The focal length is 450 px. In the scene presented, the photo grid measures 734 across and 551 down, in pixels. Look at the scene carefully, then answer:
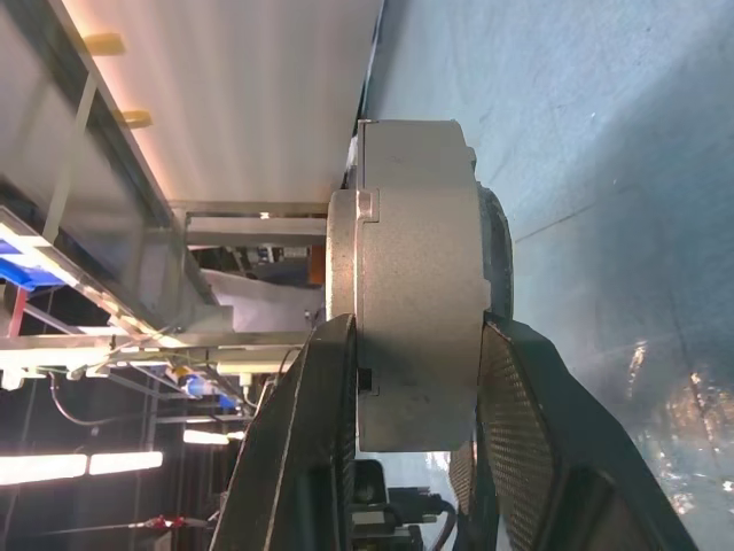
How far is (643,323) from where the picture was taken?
14.4 cm

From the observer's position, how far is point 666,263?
0.136 m

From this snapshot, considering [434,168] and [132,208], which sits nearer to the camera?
[434,168]

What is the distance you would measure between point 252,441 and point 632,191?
0.491ft

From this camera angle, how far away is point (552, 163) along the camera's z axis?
20.7cm

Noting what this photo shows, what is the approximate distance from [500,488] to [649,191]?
4.57 inches

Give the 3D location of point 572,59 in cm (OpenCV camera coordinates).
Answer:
(9.3, -9.4, 19.6)

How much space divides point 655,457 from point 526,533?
96 mm

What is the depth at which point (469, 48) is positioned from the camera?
1.031ft

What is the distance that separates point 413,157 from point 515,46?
7.54 inches

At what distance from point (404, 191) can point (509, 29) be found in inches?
8.38

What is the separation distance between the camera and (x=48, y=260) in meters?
0.573

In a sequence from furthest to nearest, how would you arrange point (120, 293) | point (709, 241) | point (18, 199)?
1. point (120, 293)
2. point (18, 199)
3. point (709, 241)

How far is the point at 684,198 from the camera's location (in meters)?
0.131

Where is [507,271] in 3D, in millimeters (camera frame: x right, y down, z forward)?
(33, -1, 102)

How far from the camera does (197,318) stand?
1.010 meters

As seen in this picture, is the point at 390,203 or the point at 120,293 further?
the point at 120,293

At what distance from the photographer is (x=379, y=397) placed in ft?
0.310

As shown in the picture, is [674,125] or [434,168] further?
[674,125]

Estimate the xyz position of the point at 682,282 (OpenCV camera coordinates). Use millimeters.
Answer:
(93, 2, 129)

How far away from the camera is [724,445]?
0.115 meters

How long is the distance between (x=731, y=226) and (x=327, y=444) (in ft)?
0.390

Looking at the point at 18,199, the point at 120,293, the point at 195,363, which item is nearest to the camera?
the point at 18,199
